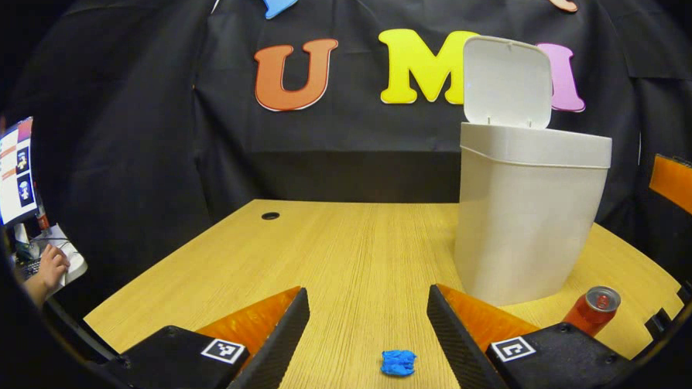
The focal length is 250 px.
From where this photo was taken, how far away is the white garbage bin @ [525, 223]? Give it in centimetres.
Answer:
Around 22.3cm.
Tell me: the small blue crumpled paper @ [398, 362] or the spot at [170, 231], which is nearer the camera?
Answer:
The small blue crumpled paper @ [398, 362] is closest.
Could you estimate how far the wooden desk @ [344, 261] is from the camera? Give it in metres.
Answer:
I'd say 0.438m.
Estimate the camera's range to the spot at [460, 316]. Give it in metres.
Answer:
Close to 0.097m.
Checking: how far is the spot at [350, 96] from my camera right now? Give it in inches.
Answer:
Approximately 27.5in.
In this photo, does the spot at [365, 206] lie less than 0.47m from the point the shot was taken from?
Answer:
No
